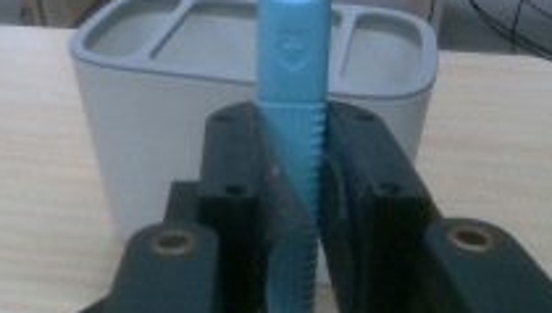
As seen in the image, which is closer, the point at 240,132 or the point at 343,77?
the point at 240,132

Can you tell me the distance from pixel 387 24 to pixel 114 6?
12.9 centimetres

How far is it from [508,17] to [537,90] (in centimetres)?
167.8

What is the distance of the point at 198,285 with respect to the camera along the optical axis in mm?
63

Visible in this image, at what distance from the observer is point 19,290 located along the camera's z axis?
0.271 meters

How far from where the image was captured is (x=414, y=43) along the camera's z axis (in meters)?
0.253

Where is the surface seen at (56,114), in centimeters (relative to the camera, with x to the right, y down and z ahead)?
(-15.3, -2.9, 38.6)

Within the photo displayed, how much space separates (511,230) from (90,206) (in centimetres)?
22.7

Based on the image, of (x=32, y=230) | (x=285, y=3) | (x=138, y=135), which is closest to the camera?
(x=285, y=3)

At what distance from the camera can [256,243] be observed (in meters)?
0.076

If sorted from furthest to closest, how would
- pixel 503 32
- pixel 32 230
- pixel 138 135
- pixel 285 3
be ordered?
pixel 503 32
pixel 32 230
pixel 138 135
pixel 285 3

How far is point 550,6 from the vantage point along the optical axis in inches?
76.80

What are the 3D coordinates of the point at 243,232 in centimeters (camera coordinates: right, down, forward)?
(-0.4, 1.0, 7.5)

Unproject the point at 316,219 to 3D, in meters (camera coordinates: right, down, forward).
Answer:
(0.007, 0.011, 0.099)

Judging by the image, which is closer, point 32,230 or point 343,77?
point 343,77

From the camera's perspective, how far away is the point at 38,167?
34.1 centimetres

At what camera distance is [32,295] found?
10.61 inches

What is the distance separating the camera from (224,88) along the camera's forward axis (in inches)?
8.43

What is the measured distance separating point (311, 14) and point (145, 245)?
1.75 inches

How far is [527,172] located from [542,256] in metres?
0.068

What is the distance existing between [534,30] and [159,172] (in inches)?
74.78

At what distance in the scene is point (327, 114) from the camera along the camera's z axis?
0.103 m

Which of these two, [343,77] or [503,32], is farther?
[503,32]
